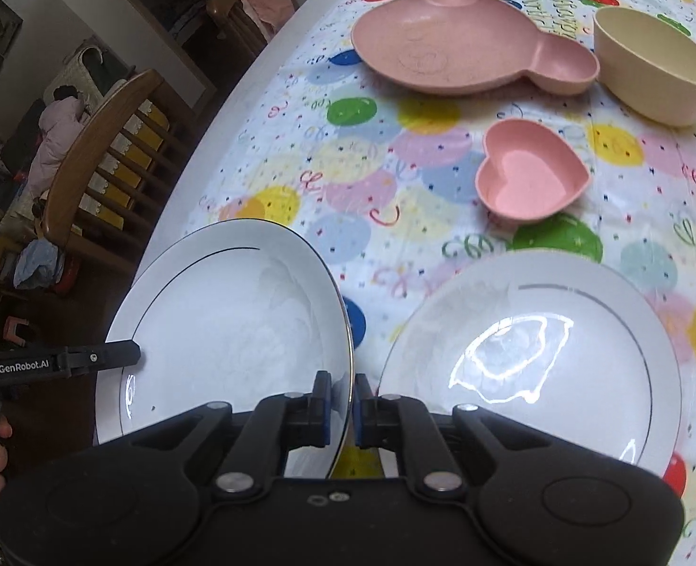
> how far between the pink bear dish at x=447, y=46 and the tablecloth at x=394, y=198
My estimate is 18.3 centimeters.
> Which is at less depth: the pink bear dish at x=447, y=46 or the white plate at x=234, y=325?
The white plate sits closer.
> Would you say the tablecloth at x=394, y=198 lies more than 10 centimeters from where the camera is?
Yes.
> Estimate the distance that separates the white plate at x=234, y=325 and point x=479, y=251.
Close to 14.5 centimeters.
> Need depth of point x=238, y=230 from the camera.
Point x=238, y=230 sits about 19.8 centimeters away.
